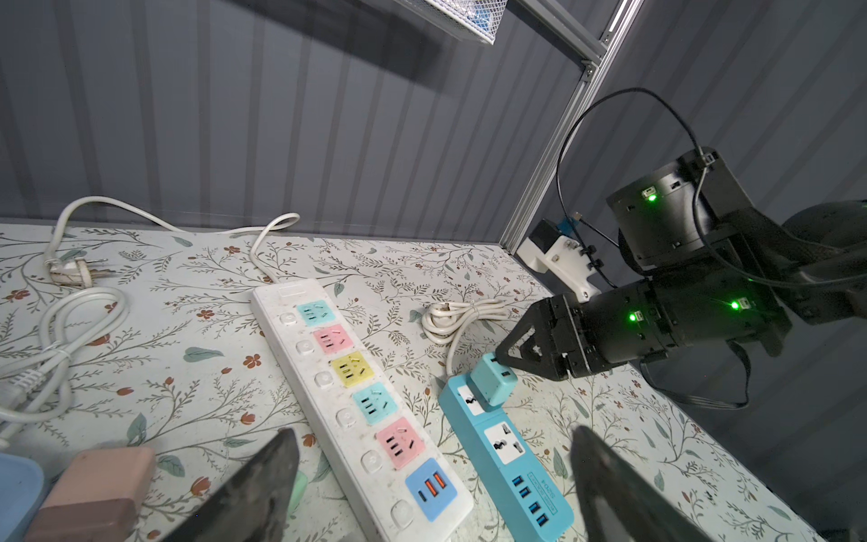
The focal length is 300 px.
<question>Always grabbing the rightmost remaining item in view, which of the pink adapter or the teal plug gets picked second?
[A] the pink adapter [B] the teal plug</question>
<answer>A</answer>
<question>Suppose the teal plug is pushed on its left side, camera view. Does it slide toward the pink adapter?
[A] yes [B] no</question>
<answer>B</answer>
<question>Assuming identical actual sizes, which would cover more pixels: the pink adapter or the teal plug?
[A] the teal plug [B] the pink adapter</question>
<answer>B</answer>
